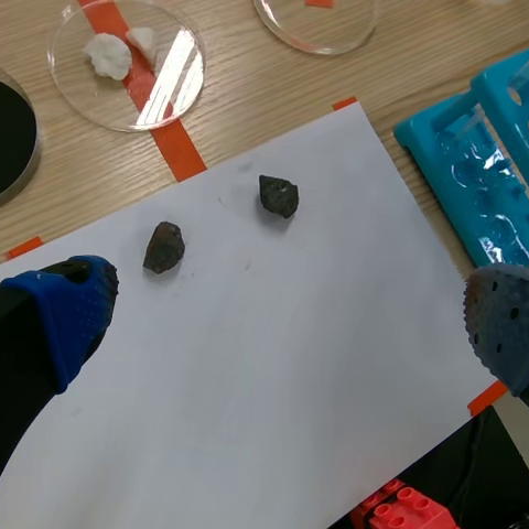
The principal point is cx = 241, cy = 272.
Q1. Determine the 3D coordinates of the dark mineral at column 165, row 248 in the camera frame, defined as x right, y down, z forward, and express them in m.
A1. (-0.040, -0.013, 0.227)

